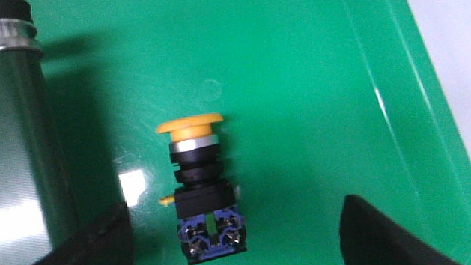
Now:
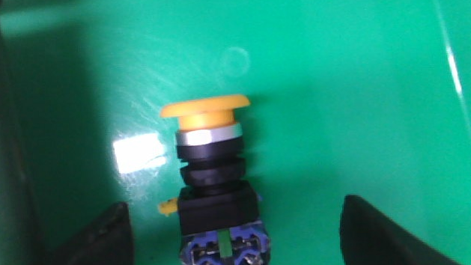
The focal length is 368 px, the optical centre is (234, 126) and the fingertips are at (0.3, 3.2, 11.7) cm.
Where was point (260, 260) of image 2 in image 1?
[238, 234]
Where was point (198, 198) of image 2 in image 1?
[189, 191]
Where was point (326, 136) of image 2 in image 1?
[283, 144]
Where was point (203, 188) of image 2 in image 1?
[192, 183]
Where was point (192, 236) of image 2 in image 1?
[186, 220]
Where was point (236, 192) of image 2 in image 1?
[217, 185]
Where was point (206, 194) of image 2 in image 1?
[195, 187]
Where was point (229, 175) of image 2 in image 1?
[211, 172]
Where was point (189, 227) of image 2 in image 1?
[183, 213]
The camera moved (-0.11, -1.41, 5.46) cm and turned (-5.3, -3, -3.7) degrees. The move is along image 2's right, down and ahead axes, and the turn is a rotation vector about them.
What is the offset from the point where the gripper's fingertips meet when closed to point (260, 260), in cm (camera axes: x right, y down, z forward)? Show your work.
Same point in image 1: (238, 234)
Lens distortion: small
Corrected for the turn = (238, 234) rotated by (5.3, 3, 3.7) degrees = (251, 199)
Disparity in y = 199 - 260 = -61 px
Pixels from centre = 199 - 126 = 73 px
Depth = (focal length · move down - pixels from centre · move ahead) / disparity = (368 · (-1.41) - 73 · 5.46) / (-61) = (-518.88 - 398.58) / (-61) = -917.46 / (-61) = 15.0 cm
Right of the camera = (x - centre x) · depth / focal length = (260 - 234) · 15.0 / 368 = 1.1 cm
Down from the camera = (y - centre y) · depth / focal length = (260 - 126) · 15.0 / 368 = 5.5 cm
Offset = (right, down, depth) - fingertips = (1.1, 5.5, 15.0) - (0.3, 3.2, 11.7) = (0.8, 2.3, 3.3) cm
Would the fingertips close on that exact spot? no
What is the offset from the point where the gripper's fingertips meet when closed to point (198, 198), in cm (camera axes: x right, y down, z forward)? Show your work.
Same point in image 1: (189, 191)
Lens distortion: small
Corrected for the turn = (189, 191) rotated by (5.3, 3, 3.7) degrees = (206, 154)
Disparity in y = 154 - 198 = -44 px
Pixels from centre = 154 - 126 = 28 px
Depth = (focal length · move down - pixels from centre · move ahead) / disparity = (368 · (-1.41) - 28 · 5.46) / (-44) = (-518.88 - 152.88) / (-44) = -671.76 / (-44) = 15.3 cm
Right of the camera = (x - centre x) · depth / focal length = (198 - 234) · 15.3 / 368 = -1.5 cm
Down from the camera = (y - centre y) · depth / focal length = (198 - 126) · 15.3 / 368 = 3.0 cm
Offset = (right, down, depth) - fingertips = (-1.5, 3.0, 15.3) - (0.3, 3.2, 11.7) = (-1.8, -0.2, 3.6) cm
Would the fingertips close on that exact spot? no
